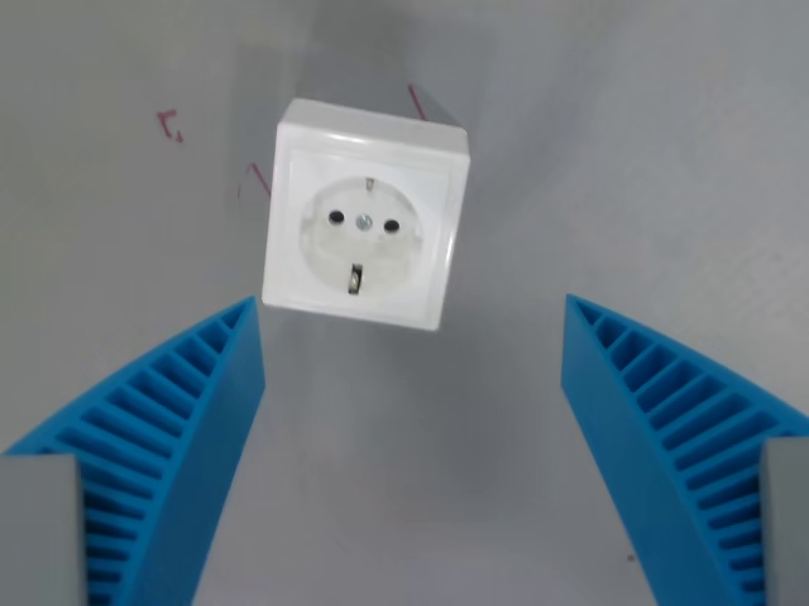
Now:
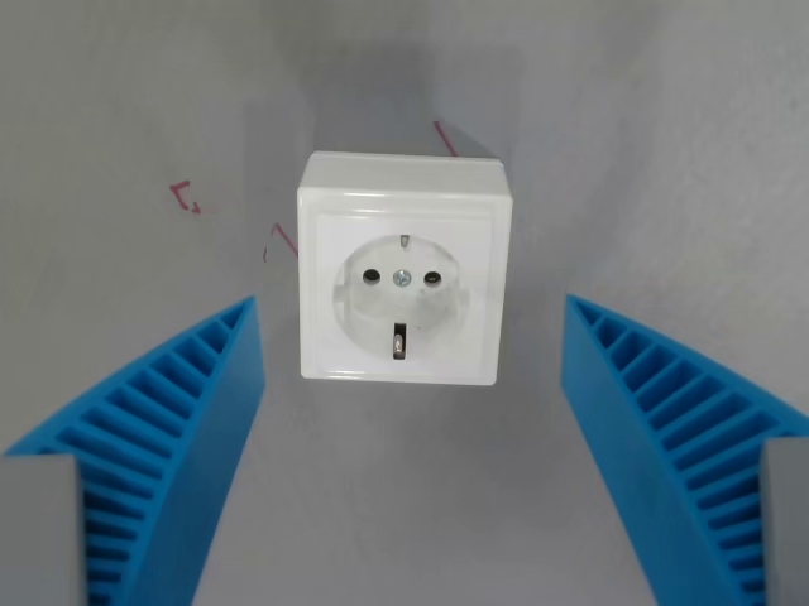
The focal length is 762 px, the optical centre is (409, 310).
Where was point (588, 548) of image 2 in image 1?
[506, 502]
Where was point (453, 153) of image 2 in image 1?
[423, 117]
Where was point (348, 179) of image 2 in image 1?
[325, 123]
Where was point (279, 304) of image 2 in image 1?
[246, 240]
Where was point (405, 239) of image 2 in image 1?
[370, 183]
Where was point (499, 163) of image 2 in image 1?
[463, 131]
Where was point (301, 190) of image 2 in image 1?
[281, 125]
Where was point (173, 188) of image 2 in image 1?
[160, 116]
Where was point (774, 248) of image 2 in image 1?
[699, 240]
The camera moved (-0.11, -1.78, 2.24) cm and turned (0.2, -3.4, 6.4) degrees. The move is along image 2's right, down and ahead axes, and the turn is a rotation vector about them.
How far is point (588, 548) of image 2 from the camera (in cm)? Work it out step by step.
Same point in image 1: (506, 502)
Lens distortion: small
With the camera's turn undone = (506, 502) rotated by (-0.2, 3.4, -6.4) degrees = (574, 492)
Disparity in y = 492 - 548 = -56 px
Pixels from centre = 492 - 310 = 182 px
Depth = (focal length × move down - pixels from centre × move ahead) / disparity = (762 × (-1.78) - 182 × 2.24) / (-56) = (-1356.36 - 407.68) / (-56) = -1764.04 / (-56) = 31.5 cm
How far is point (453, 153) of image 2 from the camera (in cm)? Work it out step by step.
Same point in image 1: (423, 117)
Lens distortion: small
With the camera's turn undone = (423, 117) rotated by (-0.2, 3.4, -6.4) degrees = (447, 117)
Disparity in y = 117 - 153 = -36 px
Pixels from centre = 117 - 310 = -193 px
Depth = (focal length × move down - pixels from centre × move ahead) / disparity = (762 × (-1.78) - (-193) × 2.24) / (-36) = (-1356.36 - (-432.32)) / (-36) = -924.04 / (-36) = 25.7 cm
